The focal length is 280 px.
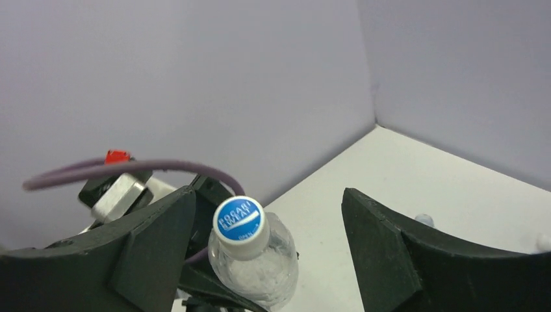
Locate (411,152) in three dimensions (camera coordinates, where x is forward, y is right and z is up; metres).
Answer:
(0.860, 0.423, 0.010)

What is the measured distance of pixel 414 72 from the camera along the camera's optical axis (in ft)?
2.492

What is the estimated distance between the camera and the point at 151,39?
0.562 meters

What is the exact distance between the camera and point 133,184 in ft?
0.764

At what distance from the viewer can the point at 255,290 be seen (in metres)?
0.206

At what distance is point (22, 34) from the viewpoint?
1.526 ft

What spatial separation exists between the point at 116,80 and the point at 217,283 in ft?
1.576

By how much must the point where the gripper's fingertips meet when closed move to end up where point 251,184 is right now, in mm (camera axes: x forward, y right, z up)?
(689, -63, -69)

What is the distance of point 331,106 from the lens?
87.8 centimetres

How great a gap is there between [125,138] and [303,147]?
49.6cm

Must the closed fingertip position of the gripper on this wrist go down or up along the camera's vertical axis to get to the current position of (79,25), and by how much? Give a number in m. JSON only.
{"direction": "up", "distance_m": 0.251}

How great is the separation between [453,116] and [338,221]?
1.355 feet

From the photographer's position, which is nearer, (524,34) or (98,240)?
(98,240)

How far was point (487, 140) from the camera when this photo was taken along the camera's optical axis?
0.695 m

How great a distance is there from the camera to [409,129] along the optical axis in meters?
0.902

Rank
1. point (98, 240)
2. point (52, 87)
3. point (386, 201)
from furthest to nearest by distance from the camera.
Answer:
point (386, 201) > point (52, 87) > point (98, 240)

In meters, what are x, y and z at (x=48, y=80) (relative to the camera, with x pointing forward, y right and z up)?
(0.505, -0.408, 0.135)

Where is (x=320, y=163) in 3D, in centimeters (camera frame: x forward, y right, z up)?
(94.8, 15.6, -2.6)

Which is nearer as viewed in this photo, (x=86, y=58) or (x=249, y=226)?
(x=249, y=226)

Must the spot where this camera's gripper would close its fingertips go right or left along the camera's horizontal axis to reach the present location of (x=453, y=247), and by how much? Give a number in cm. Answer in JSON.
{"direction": "right", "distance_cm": 4.7}

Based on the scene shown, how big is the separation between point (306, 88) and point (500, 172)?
54.5cm

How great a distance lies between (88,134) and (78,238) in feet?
1.955

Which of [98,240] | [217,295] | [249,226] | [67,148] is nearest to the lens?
[98,240]

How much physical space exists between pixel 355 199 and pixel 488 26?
25.28 inches

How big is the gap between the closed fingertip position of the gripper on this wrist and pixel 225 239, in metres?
0.039

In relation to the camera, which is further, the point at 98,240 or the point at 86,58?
the point at 86,58

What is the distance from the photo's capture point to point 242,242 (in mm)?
159
